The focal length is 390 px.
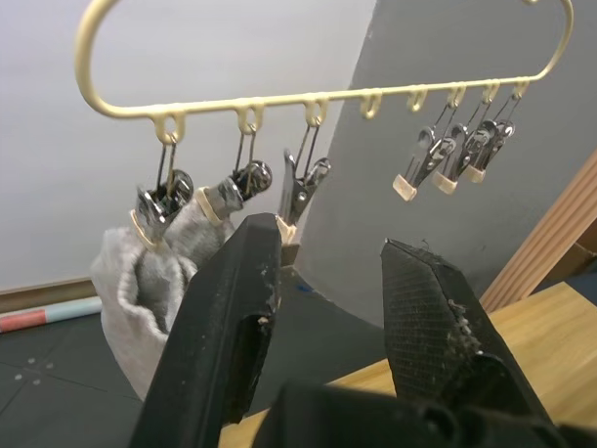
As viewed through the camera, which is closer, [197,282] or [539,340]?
[197,282]

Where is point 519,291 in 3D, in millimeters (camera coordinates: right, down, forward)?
(358, 109, 616)

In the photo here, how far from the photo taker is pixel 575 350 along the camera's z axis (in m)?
0.38

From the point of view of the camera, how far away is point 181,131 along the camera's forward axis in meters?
0.15

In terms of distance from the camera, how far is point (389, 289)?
9.4cm

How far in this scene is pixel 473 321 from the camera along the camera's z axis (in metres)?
0.07

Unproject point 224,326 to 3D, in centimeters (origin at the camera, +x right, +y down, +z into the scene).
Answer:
(-1.2, 1.6, 6.1)

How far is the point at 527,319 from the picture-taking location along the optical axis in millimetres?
413

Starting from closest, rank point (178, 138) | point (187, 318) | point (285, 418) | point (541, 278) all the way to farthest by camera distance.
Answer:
point (285, 418), point (187, 318), point (178, 138), point (541, 278)

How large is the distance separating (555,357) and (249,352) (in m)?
0.41

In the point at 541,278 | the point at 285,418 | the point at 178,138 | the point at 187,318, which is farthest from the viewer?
the point at 541,278

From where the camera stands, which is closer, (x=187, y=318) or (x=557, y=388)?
(x=187, y=318)

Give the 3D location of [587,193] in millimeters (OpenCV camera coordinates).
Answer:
(357, -38, 464)

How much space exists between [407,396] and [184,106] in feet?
0.38

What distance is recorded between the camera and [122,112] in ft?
0.42

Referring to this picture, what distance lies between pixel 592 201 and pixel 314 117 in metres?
0.44

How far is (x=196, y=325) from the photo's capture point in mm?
62

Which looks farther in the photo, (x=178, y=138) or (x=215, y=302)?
(x=178, y=138)

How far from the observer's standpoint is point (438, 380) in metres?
0.07

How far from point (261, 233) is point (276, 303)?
20mm

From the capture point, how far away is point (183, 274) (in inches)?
6.68
